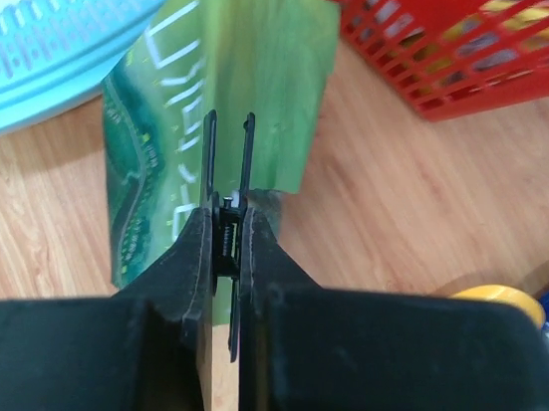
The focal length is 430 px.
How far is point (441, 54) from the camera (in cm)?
31.6
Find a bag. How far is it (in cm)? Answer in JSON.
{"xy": [246, 53], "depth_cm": 22.6}
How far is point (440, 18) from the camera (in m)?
0.291
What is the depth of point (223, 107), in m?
0.211
